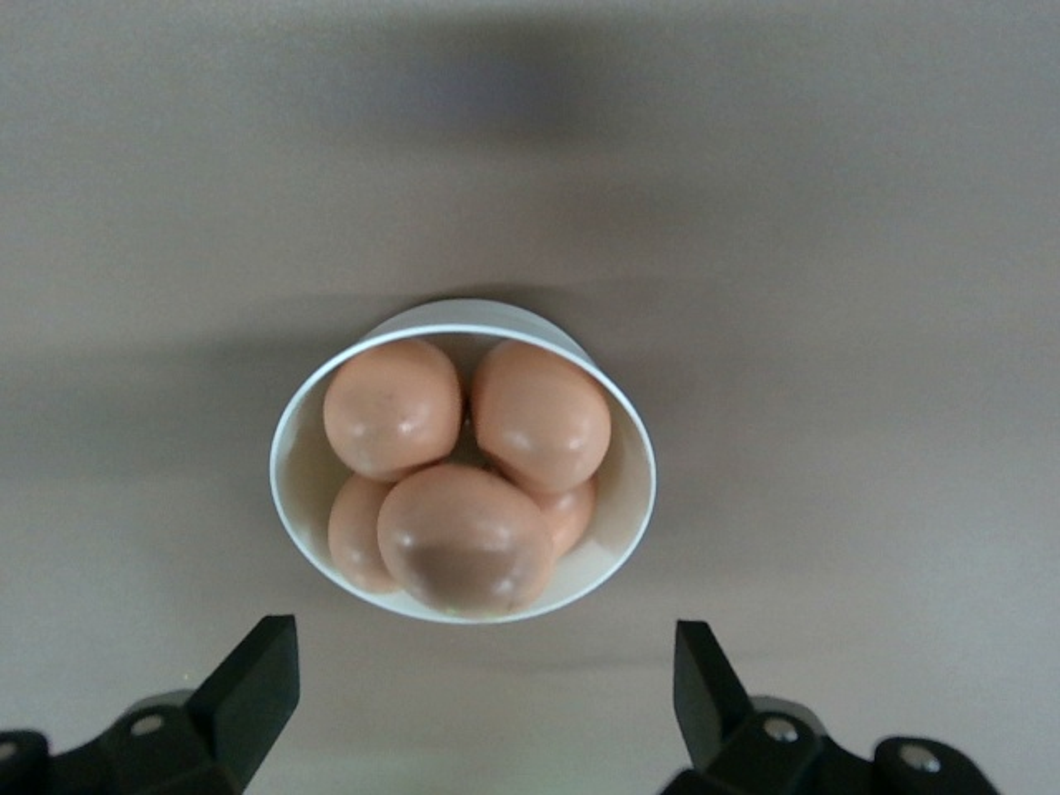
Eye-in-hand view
Question: For this image, determine the depth of the white bowl.
Answer: 17.2 centimeters

Question: For this image, determine the depth of the brown egg at (466,542).
Answer: 17.3 centimeters

Question: Please work out how wide the brown egg at (466,542) is.
Answer: 5.1 centimeters

